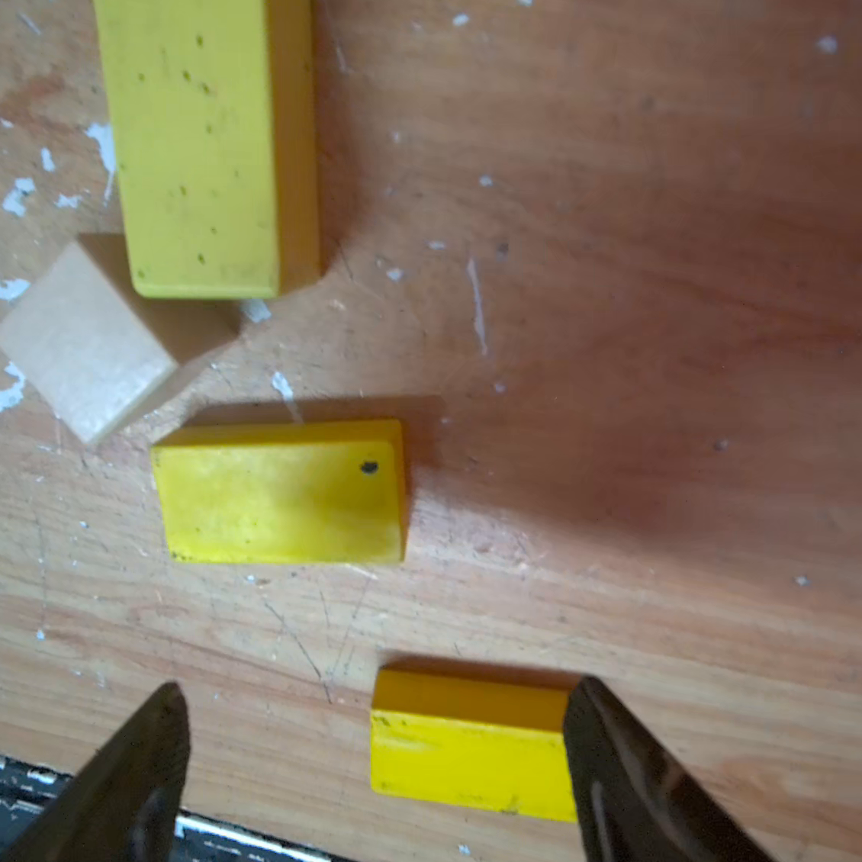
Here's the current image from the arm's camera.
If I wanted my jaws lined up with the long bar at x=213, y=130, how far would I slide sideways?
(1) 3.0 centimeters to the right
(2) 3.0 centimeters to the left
2

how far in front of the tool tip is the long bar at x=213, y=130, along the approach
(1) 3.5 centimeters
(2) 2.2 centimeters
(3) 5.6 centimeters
1

